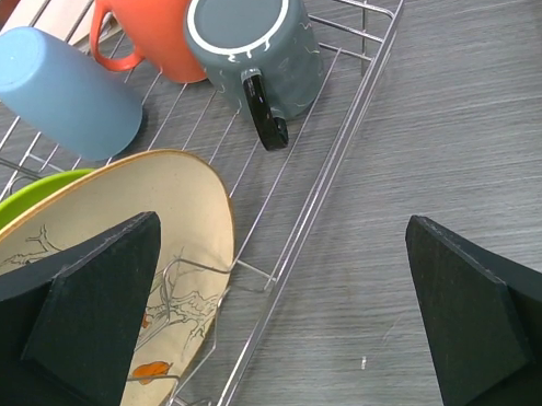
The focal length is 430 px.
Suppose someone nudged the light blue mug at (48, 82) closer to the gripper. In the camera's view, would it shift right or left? Right.
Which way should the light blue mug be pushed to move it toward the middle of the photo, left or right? Right.
